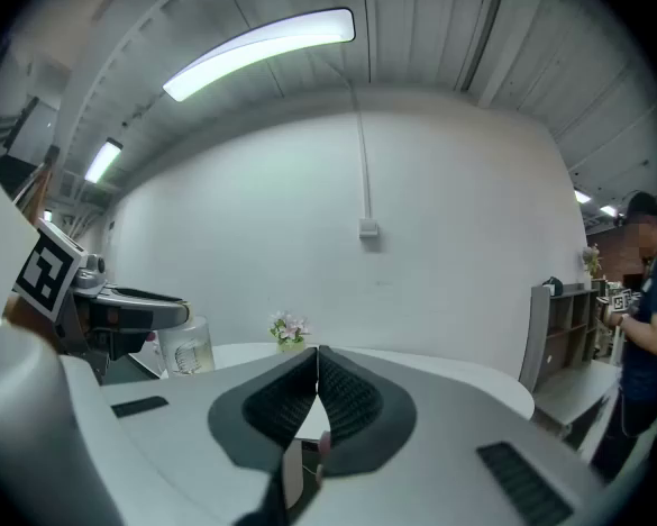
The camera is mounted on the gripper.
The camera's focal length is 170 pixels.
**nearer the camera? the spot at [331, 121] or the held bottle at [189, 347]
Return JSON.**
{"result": "held bottle at [189, 347]"}

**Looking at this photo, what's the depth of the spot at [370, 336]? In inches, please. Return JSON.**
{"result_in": 29.3}

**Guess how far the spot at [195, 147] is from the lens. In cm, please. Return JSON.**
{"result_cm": 107.2}

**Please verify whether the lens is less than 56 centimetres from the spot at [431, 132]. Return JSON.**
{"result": false}

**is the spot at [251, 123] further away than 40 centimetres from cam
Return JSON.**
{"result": true}

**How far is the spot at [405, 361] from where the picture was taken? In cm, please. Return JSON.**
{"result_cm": 59.6}

